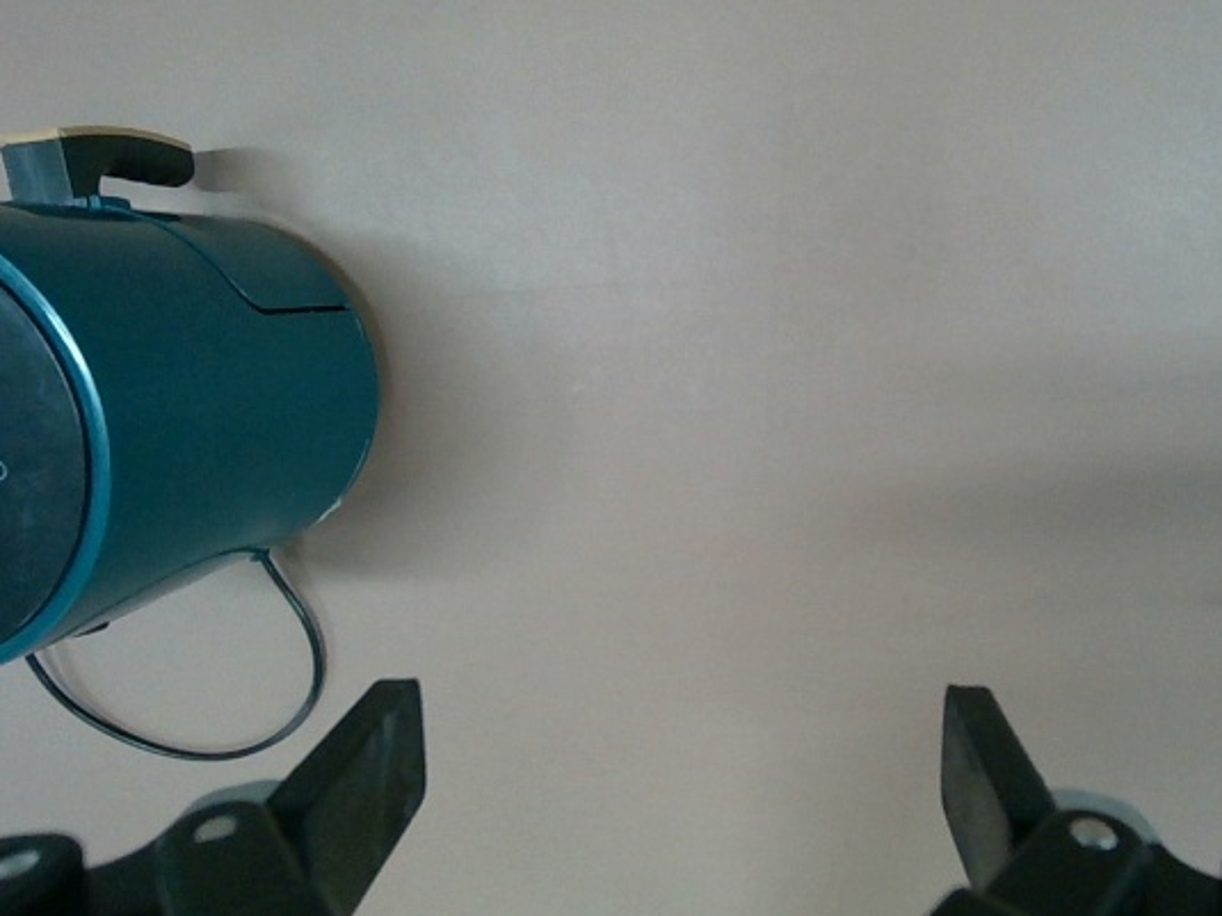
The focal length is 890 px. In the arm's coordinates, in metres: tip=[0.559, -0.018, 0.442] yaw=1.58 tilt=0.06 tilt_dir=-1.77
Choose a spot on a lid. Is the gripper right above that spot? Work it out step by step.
Lid: at (42, 442)
Spot straight below the gripper: (760, 447)
Error right in the image ≈ -0.292 m
Error up in the image ≈ 0.037 m
Image right, in the arm's axes = (cos(yaw), sin(yaw)) = (cos(1.58), sin(1.58)) = (-0.009, 1.000)
Image up, in the arm's axes = (-sin(yaw), cos(yaw)) = (-1.000, -0.009)
Move = error right × image right + error up × image up = -0.292 × (-0.009, 1.000) + 0.037 × (-1.000, -0.009) = (-0.034, -0.292) m
Target = tip + move = (0.559, -0.018) + (-0.034, -0.292) = (0.525, -0.310) m
Length of the move = √((-0.034)² + (-0.292)²) = 0.294 m
Lined up (within 0.02 m)? 0.294 ≥ 0.02, so no
